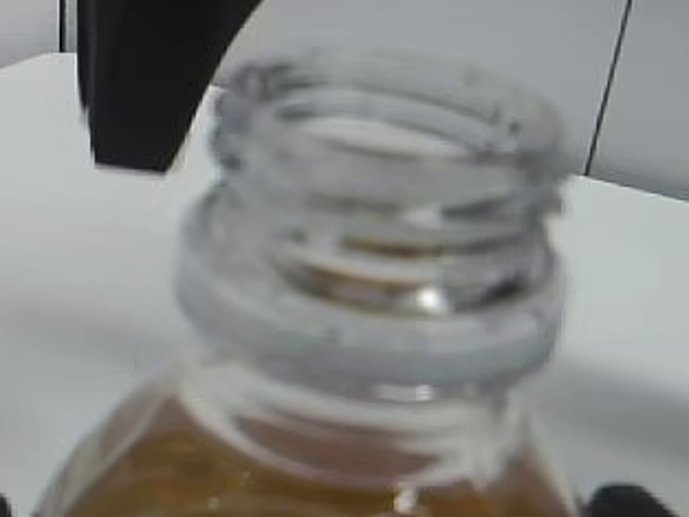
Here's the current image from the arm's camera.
When you look at this photo, can you tell me which of the two, the spot at (18, 64) or the spot at (23, 436), is positioned farther away from the camera that took it? the spot at (18, 64)
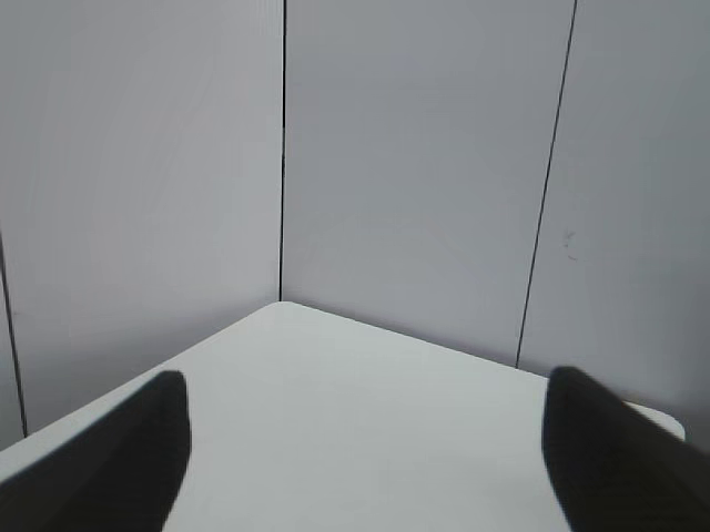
When you look at this photo, can you tell me which of the two, the spot at (584, 381) or the spot at (577, 278), is positioned farther away from the camera that took it? the spot at (577, 278)
